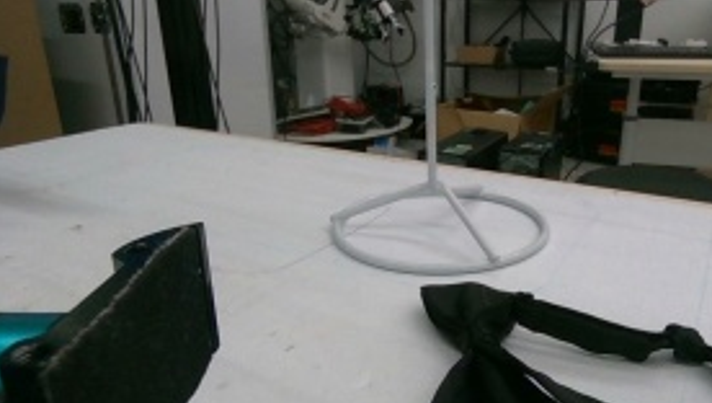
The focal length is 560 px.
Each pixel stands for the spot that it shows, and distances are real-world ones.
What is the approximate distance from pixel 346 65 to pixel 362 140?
57.8cm

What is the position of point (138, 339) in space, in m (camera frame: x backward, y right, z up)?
(-0.070, -0.026, -0.017)

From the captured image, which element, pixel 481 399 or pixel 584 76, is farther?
pixel 584 76

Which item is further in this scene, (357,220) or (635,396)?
(357,220)

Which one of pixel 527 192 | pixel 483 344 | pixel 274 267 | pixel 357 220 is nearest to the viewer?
pixel 483 344

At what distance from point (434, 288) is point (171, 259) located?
0.191 m

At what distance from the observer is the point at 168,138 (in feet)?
2.145

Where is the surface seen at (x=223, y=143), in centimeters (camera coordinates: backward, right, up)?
(-61.6, -14.0, 6.1)

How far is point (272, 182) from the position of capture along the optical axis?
47.2 cm

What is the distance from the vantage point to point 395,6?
10.607ft

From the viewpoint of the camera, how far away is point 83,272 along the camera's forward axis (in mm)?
323

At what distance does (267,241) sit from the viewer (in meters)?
0.353

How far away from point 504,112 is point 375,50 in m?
1.324

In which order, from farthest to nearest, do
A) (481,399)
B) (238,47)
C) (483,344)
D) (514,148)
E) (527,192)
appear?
(238,47), (514,148), (527,192), (483,344), (481,399)

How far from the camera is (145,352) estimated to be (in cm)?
7.2

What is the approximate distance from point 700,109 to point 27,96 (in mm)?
2467

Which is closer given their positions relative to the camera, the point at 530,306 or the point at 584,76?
the point at 530,306

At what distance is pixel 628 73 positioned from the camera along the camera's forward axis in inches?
51.25

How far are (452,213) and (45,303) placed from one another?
0.802 ft

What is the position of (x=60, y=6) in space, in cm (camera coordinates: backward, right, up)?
(-226.3, -111.5, 73.8)

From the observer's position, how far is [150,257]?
76mm

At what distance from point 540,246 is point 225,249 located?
0.187 m

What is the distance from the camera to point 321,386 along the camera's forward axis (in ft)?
0.703
